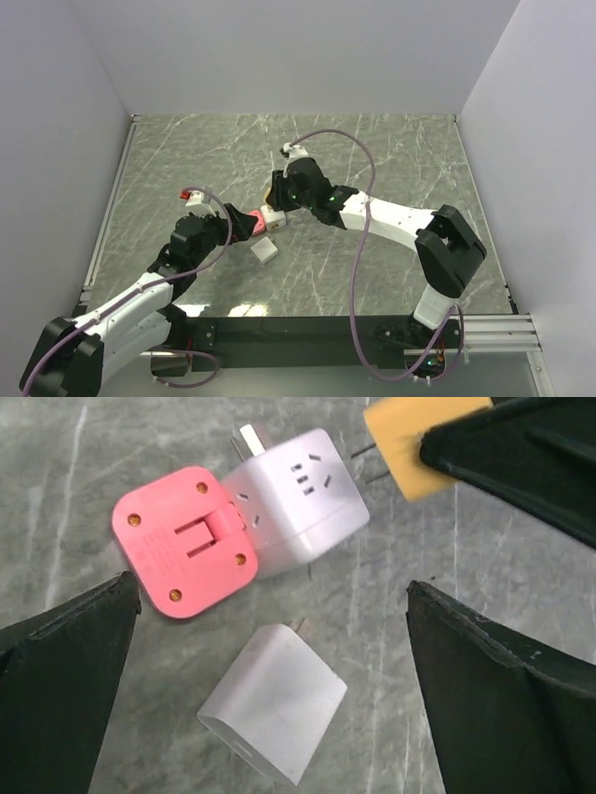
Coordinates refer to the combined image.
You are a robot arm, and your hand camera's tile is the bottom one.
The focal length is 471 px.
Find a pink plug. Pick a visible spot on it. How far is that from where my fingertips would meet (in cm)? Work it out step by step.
Where the fingertips would meet: at (271, 588), depth ≈ 14.9 cm
Pink plug: at (185, 541), depth ≈ 22.3 cm
Forward = object depth - fingertip depth = 22.3 - 14.9 = 7.4 cm
Right of the fingertips ≈ -4.4 cm
Down from the fingertips ≈ -1.4 cm
Straight-line distance = sqrt(forward^2 + right^2 + down^2) = sqrt(7.4^2 + (-4.4)^2 + (-1.4)^2) = 8.7 cm
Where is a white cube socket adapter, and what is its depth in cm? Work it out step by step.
Pixel: (299, 499)
Edges: (273, 447), (319, 555)
Size in pixels = sqrt((319 - 273)^2 + (555 - 447)^2) = 117 px
Actual size ≈ 5.6 cm
Depth = focal length * actual size / size in pixels = 471 * 5.6 / 117 = 22.5 cm
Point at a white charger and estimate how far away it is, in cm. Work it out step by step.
Pixel: (273, 700)
Edges: (230, 668), (323, 735)
Size in pixels = sqrt((323 - 230)^2 + (735 - 668)^2) = 115 px
Actual size ≈ 5.6 cm
Depth = focal length * actual size / size in pixels = 471 * 5.6 / 115 = 22.9 cm
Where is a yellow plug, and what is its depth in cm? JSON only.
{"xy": [426, 428], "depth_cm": 16.5}
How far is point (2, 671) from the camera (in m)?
0.081
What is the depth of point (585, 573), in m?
0.506
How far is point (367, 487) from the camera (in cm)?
34.0
